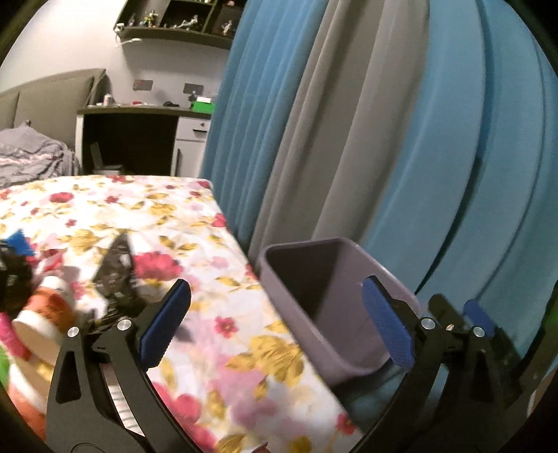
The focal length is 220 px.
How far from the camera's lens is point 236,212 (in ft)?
2.51

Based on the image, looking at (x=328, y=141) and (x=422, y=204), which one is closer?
(x=422, y=204)

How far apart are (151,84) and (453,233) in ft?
6.78

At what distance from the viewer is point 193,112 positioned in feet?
3.73

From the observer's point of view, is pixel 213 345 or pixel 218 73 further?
pixel 218 73

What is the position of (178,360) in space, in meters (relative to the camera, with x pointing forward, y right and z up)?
(0.170, -0.103, -0.145)

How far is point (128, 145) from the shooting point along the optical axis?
1.19m

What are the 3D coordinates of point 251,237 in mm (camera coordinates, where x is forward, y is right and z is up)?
(680, -82, -49)

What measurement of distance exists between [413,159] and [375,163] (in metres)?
0.08

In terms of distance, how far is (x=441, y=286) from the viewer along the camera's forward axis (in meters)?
0.26

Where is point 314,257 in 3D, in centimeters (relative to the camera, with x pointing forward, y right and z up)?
(40.4, 7.3, -6.9)

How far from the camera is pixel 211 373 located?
171mm

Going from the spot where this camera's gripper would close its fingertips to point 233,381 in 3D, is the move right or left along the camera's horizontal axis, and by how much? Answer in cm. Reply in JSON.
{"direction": "left", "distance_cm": 4.4}

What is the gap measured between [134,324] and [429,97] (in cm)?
47.7

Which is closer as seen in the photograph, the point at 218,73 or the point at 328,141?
the point at 328,141

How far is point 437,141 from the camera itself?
264 millimetres

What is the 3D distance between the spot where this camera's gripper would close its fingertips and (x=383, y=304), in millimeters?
68

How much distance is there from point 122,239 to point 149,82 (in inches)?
72.57

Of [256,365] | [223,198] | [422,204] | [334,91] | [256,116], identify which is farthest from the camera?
[223,198]

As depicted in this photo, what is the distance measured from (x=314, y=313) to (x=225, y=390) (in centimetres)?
37.9

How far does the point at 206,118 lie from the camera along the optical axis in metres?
1.20

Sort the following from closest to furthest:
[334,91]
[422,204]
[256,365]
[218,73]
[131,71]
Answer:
[256,365], [422,204], [334,91], [131,71], [218,73]

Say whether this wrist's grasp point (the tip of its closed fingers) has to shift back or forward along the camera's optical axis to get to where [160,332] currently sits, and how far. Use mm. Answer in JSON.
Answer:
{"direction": "back", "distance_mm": 61}

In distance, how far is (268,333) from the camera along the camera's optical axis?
0.24 m

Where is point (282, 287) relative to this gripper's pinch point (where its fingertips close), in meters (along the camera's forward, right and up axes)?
(0.127, 0.007, -0.047)

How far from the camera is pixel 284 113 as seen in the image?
0.50 m

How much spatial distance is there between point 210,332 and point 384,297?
205 mm
